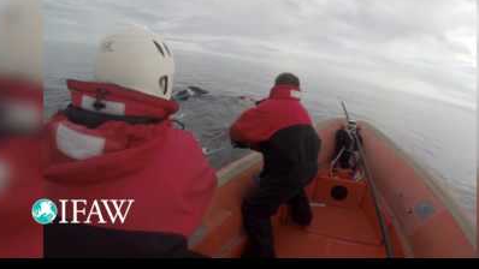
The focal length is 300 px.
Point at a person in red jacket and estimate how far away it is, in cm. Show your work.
Location: (125, 160)
Edges: (120, 256), (132, 28)
Size in the image = sqrt((132 - 120)**2 + (256 - 28)**2) = 228 px
Physical size ~ 76.5 cm
Depth = focal length * physical size / size in the image = 300 * 76.5 / 228 = 100.7 cm
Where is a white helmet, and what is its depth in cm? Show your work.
Location: (136, 63)
Edges: (100, 48), (172, 76)
Size in the image = sqrt((172 - 100)**2 + (76 - 48)**2) = 77 px
Physical size ~ 29.1 cm
Depth = focal length * physical size / size in the image = 300 * 29.1 / 77 = 113.4 cm
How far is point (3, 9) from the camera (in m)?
1.063
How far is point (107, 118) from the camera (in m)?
0.992
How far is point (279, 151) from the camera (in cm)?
164.8
